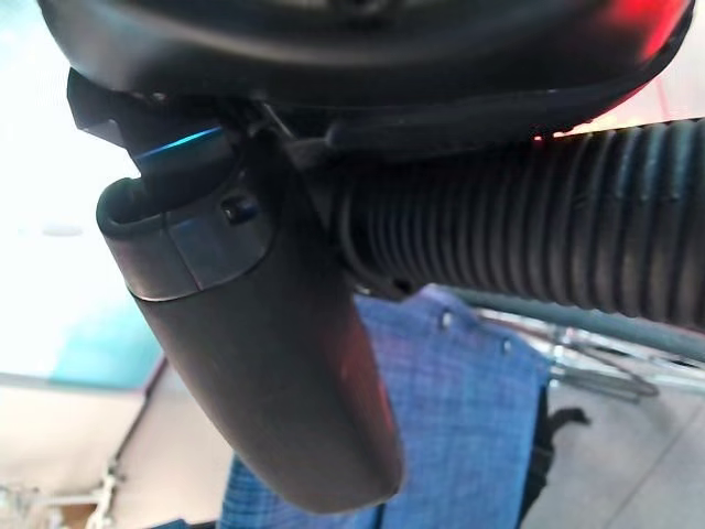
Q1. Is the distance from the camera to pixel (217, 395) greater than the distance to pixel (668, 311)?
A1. Yes.

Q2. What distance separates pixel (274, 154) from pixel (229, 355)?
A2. 0.040 m.

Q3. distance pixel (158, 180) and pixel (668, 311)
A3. 0.082 m.

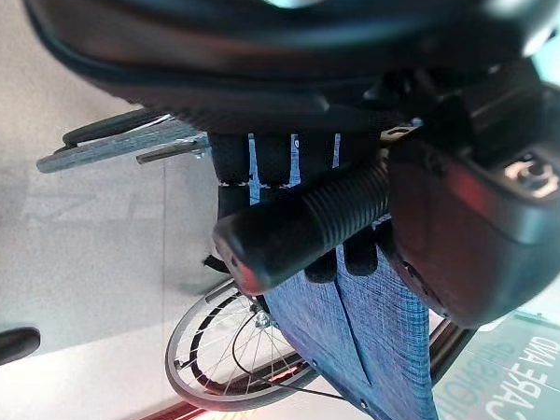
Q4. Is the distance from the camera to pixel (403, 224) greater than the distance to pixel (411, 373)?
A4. No.

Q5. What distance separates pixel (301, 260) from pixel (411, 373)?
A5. 0.262 m.

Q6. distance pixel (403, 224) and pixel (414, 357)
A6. 0.236 m.

